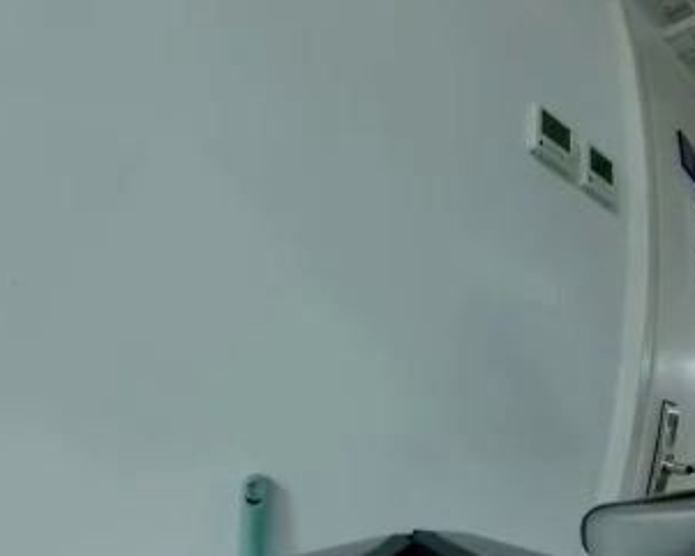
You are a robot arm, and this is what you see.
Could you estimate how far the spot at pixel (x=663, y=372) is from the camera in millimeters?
In camera coordinates, the spot at pixel (x=663, y=372) has a depth of 494 millimeters.
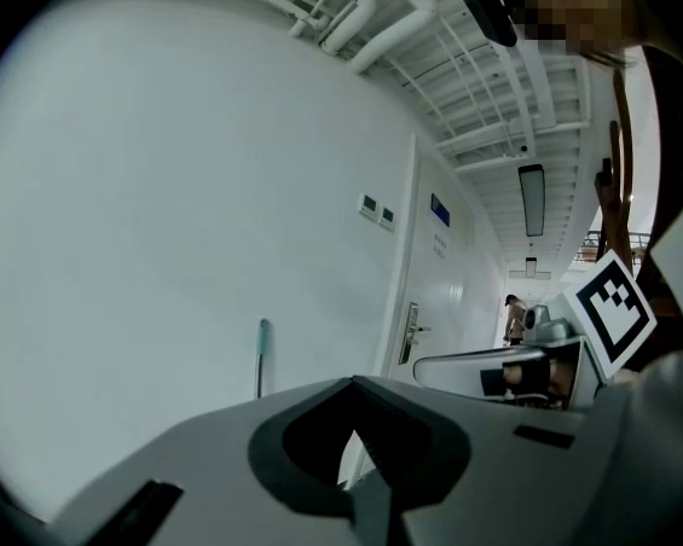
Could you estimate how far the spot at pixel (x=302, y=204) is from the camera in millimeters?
In camera coordinates, the spot at pixel (x=302, y=204) has a depth of 575 millimeters.
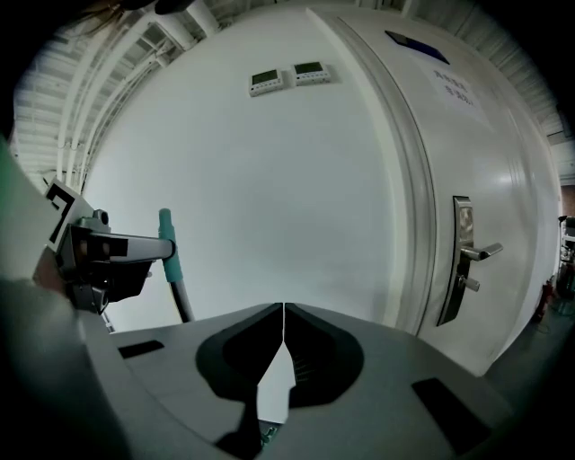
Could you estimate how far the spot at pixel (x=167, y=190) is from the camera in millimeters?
In camera coordinates, the spot at pixel (x=167, y=190) has a depth of 324 millimeters.
